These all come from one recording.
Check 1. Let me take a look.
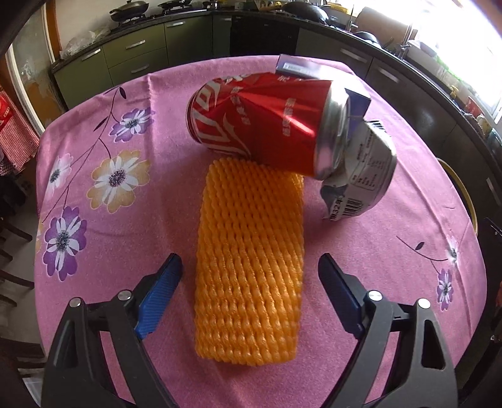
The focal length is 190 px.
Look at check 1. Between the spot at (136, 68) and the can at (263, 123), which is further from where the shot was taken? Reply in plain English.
For the can at (263, 123) versus the spot at (136, 68), the deeper object is the spot at (136, 68).
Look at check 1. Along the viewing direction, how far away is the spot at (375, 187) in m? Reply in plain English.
From where the picture was taken, the spot at (375, 187) is about 0.107 meters away.
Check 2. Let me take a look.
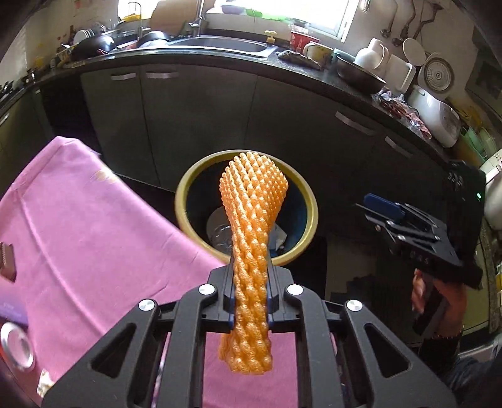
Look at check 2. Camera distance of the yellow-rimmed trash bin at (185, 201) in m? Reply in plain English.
The range from the camera to the yellow-rimmed trash bin at (185, 201) is 0.291 meters.
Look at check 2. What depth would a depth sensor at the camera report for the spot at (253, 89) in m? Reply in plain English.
The distance from the camera to the spot at (253, 89) is 0.478 meters.
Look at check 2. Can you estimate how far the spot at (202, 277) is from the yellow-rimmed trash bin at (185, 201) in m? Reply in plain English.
The direct distance between the yellow-rimmed trash bin at (185, 201) and the spot at (202, 277) works out to 0.144 meters.
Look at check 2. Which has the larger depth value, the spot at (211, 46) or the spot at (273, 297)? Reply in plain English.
Comparing the spot at (273, 297) and the spot at (211, 46), the more distant object is the spot at (211, 46).
